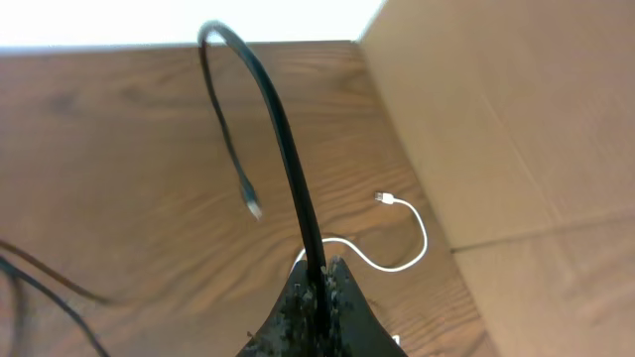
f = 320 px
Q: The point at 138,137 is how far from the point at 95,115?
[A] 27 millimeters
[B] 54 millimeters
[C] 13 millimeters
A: [B] 54 millimeters
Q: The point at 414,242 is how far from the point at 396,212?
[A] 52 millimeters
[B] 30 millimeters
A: [A] 52 millimeters
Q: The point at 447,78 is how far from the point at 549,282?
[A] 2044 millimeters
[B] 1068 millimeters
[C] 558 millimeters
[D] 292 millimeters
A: [D] 292 millimeters
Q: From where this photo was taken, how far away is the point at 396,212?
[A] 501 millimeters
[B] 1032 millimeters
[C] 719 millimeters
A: [A] 501 millimeters
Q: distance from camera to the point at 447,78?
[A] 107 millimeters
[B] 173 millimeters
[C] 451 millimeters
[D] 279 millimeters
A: [C] 451 millimeters
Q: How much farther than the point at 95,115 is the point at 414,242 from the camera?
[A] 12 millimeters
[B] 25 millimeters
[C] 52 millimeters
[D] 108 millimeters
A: [D] 108 millimeters
